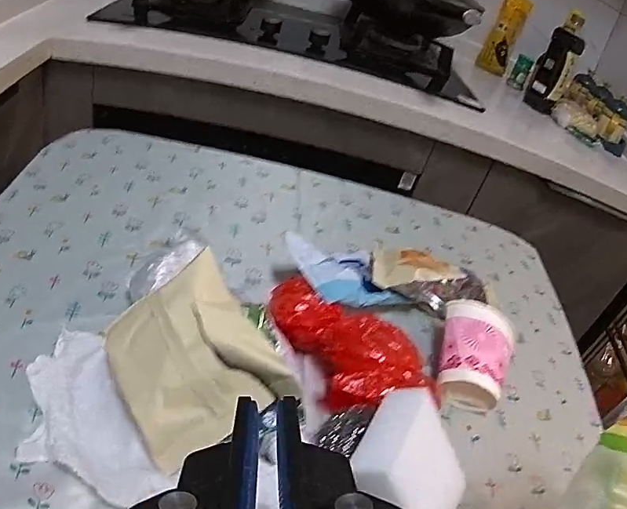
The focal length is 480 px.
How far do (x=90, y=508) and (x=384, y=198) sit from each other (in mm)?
501

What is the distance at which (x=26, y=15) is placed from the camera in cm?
71.4

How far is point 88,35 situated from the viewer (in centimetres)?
67.0

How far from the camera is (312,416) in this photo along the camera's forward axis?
1.143ft

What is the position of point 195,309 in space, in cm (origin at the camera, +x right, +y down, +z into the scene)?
(-7.5, 3.5, 30.0)

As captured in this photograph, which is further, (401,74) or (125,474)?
(401,74)

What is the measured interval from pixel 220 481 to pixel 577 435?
444mm

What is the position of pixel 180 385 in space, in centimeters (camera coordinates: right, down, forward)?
(-8.0, 7.9, 27.5)

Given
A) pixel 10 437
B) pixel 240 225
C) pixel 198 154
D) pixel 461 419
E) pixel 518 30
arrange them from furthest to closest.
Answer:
1. pixel 518 30
2. pixel 198 154
3. pixel 240 225
4. pixel 461 419
5. pixel 10 437

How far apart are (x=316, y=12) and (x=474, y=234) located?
31.07 inches

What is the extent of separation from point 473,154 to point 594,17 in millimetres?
825

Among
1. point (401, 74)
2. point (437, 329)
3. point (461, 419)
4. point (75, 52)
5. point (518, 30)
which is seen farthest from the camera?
point (518, 30)

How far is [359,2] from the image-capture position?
0.866 meters

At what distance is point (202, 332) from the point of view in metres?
0.292

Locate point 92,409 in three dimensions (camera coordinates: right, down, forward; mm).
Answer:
(-156, 109, 305)

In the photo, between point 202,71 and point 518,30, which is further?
point 518,30

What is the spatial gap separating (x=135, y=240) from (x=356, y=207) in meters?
0.271

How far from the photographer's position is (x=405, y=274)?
0.438m

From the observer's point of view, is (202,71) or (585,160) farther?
(585,160)

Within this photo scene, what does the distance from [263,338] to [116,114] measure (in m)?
0.625

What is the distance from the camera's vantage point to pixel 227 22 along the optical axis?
84.7 centimetres

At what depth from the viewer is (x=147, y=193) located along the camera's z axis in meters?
0.511

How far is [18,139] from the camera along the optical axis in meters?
0.657
